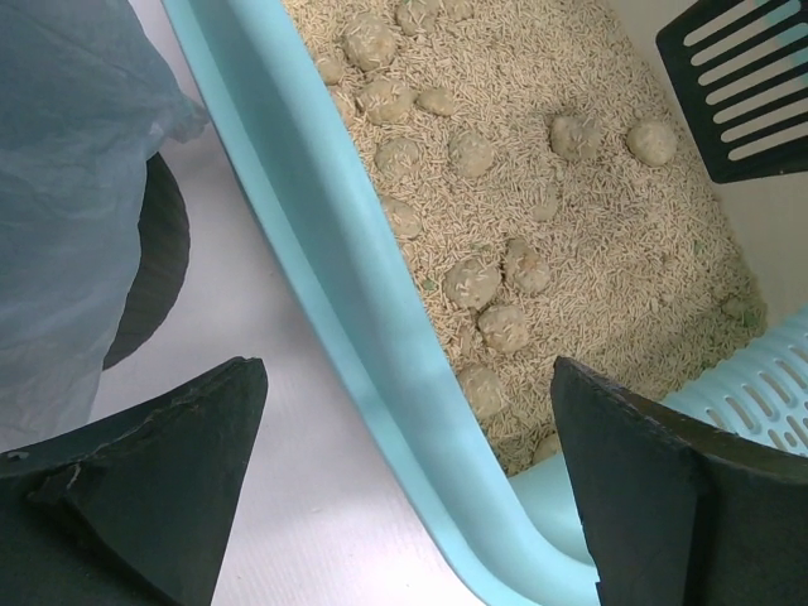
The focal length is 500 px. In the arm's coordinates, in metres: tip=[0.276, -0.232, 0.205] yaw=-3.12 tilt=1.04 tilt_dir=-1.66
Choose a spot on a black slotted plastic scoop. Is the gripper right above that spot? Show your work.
Black slotted plastic scoop: pixel (734, 53)
Spot straight below the gripper: (377, 373)
Gap right in the image ≈ 0.182 m
Gap up in the image ≈ 0.166 m
Image right, in the arm's axes = (cos(yaw), sin(yaw)) = (cos(-3.12), sin(-3.12)) = (-1.000, -0.022)
Image up, in the arm's axes = (-sin(yaw), cos(yaw)) = (0.022, -1.000)
Move = gap right * image right + gap up * image up = 0.182 * (-1.000, -0.022) + 0.166 * (0.022, -1.000) = (-0.178, -0.170) m
Target = tip + move = (0.276, -0.232) + (-0.178, -0.170) = (0.098, -0.402) m
Distance to move = sqrt((-0.178)^2 + (-0.170)^2) = 0.246 m
Lined up (within 0.02 m)? 0.246 >= 0.02, so no
